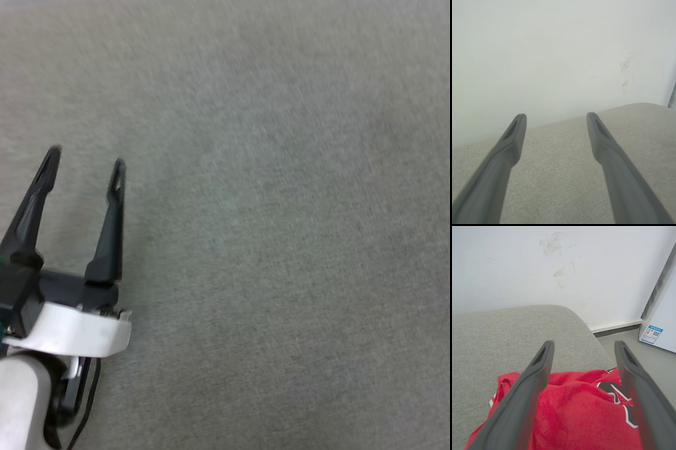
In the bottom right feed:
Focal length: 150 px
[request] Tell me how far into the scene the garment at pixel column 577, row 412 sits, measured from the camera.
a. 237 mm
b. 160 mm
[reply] b
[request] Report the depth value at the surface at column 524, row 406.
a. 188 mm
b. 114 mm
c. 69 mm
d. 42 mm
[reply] c
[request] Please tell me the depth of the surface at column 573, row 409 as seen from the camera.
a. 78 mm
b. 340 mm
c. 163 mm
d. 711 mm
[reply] c
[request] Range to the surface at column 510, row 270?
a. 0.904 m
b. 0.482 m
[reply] b
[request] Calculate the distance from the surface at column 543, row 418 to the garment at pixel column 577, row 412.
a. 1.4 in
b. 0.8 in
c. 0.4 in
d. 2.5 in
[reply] a
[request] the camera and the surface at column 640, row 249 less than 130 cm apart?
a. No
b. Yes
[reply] b
